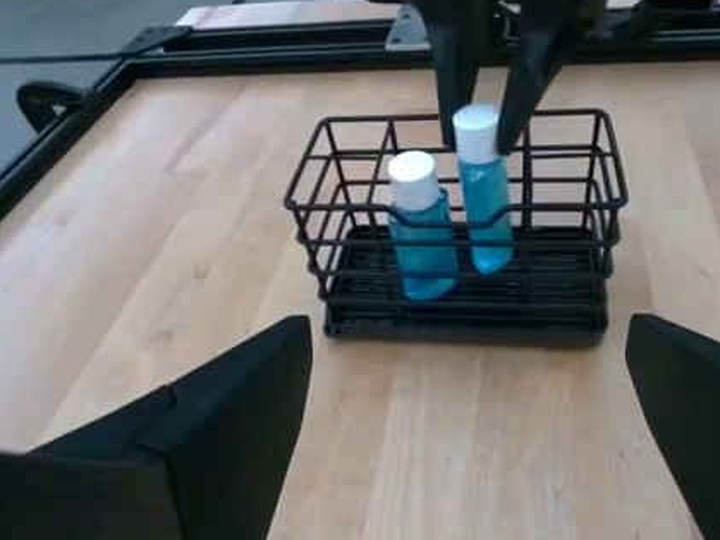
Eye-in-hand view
Quick one: in the image, is the blue bottle at column 420, row 198 right of the holder at column 535, row 305 or left of it?
left

Is it true that advancing the gripper 10 centimetres would make its fingertips undershoot the blue bottle at column 420, row 198?
yes

Image question: is the holder at column 535, row 305 up or down from the blue bottle at column 420, row 198?
down

